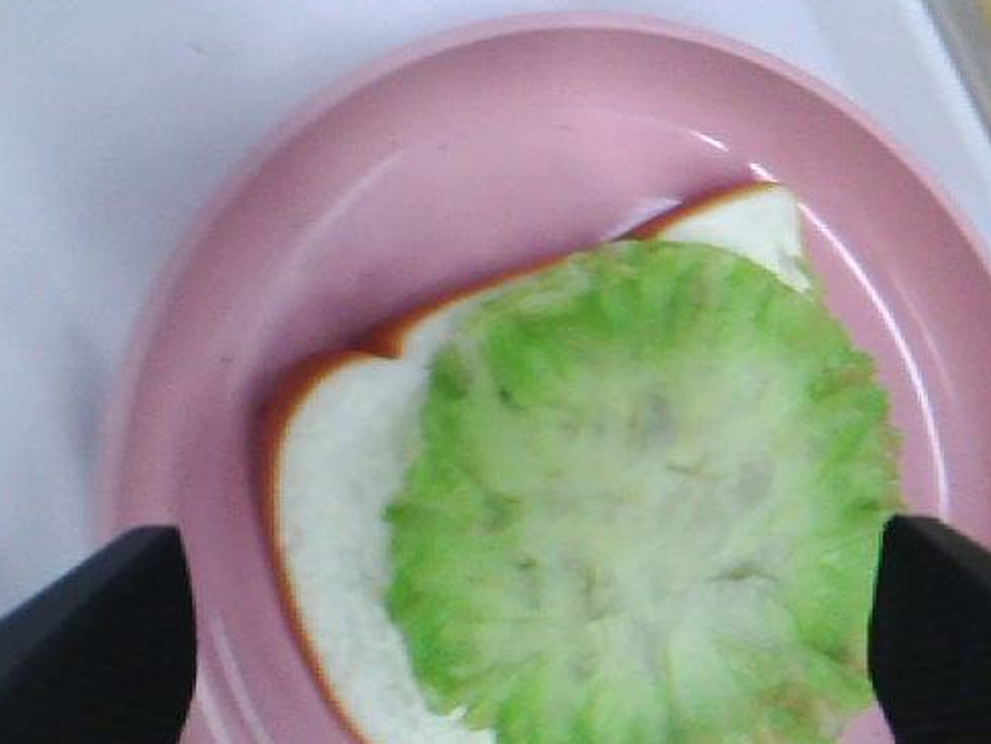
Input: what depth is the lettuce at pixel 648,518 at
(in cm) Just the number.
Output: 20.4
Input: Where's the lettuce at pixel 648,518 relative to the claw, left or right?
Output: right
